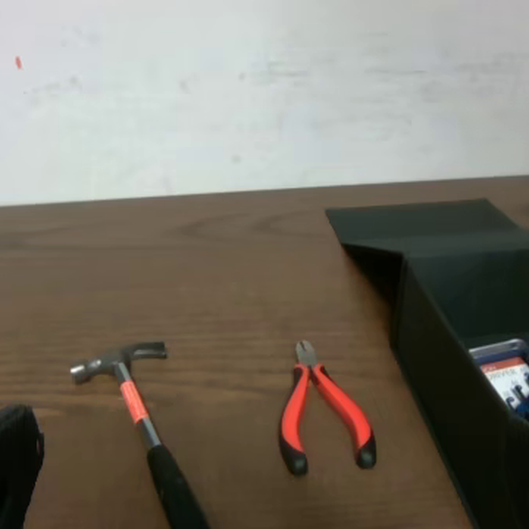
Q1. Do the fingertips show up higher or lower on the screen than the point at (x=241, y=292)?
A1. lower

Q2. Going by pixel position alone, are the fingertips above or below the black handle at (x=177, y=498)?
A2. above

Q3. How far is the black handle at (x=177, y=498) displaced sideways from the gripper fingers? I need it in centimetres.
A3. 5.1 to the left

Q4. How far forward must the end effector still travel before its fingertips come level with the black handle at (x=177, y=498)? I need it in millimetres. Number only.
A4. 101

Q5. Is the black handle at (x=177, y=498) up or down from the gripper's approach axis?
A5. down

